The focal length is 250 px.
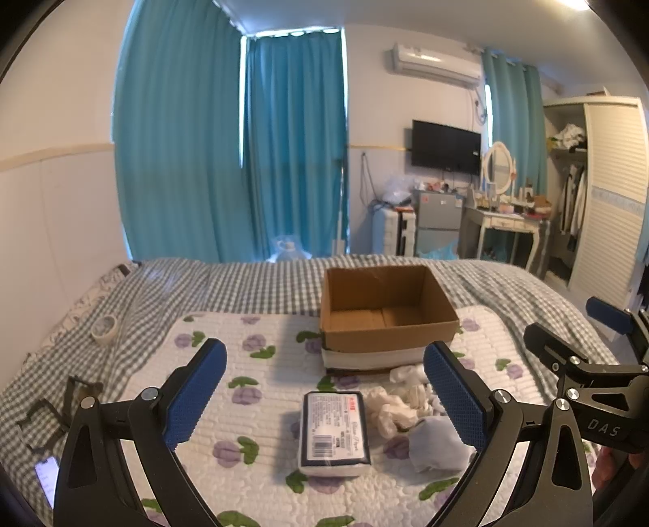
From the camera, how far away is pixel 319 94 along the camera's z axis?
1.88m

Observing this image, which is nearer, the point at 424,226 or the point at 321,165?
the point at 424,226

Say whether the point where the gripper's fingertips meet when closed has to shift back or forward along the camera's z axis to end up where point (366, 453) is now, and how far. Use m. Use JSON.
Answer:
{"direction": "forward", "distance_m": 0.103}

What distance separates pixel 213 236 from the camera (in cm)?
156.4

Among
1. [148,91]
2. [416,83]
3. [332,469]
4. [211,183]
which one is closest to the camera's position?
[332,469]

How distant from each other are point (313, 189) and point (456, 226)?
51.34 inches

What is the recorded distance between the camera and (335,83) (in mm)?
1827

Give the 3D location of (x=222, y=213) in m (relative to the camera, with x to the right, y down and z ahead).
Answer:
(-0.716, -0.427, 1.672)

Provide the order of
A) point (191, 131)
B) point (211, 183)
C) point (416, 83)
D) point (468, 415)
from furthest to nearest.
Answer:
point (416, 83) > point (211, 183) > point (191, 131) > point (468, 415)

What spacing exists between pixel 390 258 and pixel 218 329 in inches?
20.69

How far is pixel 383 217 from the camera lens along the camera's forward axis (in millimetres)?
1894

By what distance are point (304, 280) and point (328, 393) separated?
377 millimetres

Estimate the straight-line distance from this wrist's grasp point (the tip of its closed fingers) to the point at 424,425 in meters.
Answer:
0.22

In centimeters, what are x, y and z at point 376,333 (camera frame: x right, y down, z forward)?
(7.9, 8.6, 34.4)

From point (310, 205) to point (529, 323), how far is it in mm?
2066

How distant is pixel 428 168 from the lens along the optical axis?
6.565 feet

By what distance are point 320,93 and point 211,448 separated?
2.49 metres

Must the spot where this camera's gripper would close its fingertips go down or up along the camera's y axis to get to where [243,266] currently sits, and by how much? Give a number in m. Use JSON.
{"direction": "up", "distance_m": 0.055}

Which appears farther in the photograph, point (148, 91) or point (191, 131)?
point (191, 131)

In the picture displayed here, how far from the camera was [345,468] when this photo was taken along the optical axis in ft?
0.72

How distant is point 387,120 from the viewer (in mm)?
1887

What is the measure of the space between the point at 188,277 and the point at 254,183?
5.572 feet

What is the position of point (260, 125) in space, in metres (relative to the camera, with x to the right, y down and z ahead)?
(-0.563, -1.356, 1.967)

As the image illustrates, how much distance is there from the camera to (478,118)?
174.7 centimetres

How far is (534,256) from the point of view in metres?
1.79

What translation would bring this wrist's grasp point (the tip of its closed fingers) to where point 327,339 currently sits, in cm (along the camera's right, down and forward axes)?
(0.8, 6.1, 22.1)

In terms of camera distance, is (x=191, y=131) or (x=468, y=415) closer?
(x=468, y=415)
